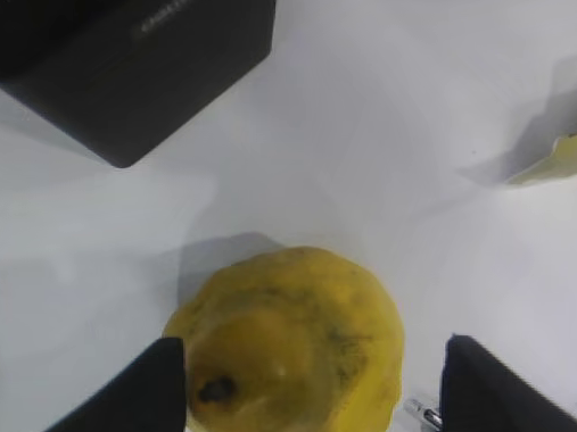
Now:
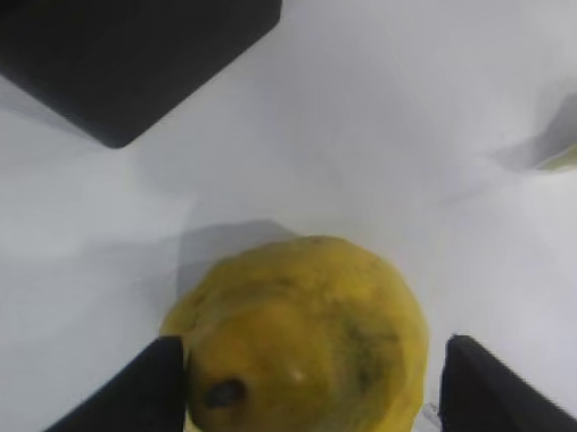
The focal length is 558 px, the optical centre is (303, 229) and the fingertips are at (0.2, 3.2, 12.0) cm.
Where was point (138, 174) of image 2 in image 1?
[142, 191]
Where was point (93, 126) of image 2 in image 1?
[102, 149]
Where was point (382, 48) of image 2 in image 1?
[365, 74]
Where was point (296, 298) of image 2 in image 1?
[281, 304]
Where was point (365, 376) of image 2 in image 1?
[343, 373]
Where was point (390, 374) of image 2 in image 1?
[367, 370]
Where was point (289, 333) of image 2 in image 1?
[274, 336]
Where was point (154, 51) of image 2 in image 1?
[158, 84]
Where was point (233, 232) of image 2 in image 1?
[228, 244]
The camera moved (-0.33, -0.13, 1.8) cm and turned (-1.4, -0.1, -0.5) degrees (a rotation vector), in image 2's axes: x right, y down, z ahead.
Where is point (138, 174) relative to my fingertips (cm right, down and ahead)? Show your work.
Same point in image 1: (142, 191)
Lens distortion: small
Without the rotation = (142, 191) rotated by (1.4, 0.1, 0.5) degrees = (143, 176)
Disparity in x = 143 - 138 = 5 px, too small to triangulate
Depth ≈ 18.3 cm
Right of the camera = (x - centre x) × depth / focal length = (138 - 303) × 18.3 / 558 = -5.4 cm
Down from the camera = (y - centre y) × depth / focal length = (174 - 229) × 18.3 / 558 = -1.8 cm
From the fingertips = (right, down, depth) - fingertips = (-5.4, -1.8, 18.3) - (0.2, 3.2, 12.0) = (-5.6, -5.0, 6.3) cm
Would closing now pinch that exact spot? no
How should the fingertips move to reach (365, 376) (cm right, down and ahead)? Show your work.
Same point in image 1: (343, 373)
Lens distortion: small
Without the rotation = (343, 373) rotated by (1.4, 0.1, 0.5) degrees = (343, 359)
Disparity in x = 343 - 365 = -22 px
Pixels from centre = 343 - 303 = 40 px
Depth = (focal length × move right - pixels from centre × move ahead) / disparity = (558 × (-0.33) - 40 × 1.8) / (-22) = (-184.14 - 72) / (-22) = -256.14 / (-22) = 11.6 cm
Right of the camera = (x - centre x) × depth / focal length = (365 - 303) × 11.6 / 558 = 1.3 cm
Down from the camera = (y - centre y) × depth / focal length = (376 - 229) × 11.6 / 558 = 3.1 cm
From the fingertips = (right, down, depth) - fingertips = (1.3, 3.1, 11.6) - (0.2, 3.2, 12.0) = (1.1, -0.1, -0.4) cm
Would closing now pinch that exact spot? yes
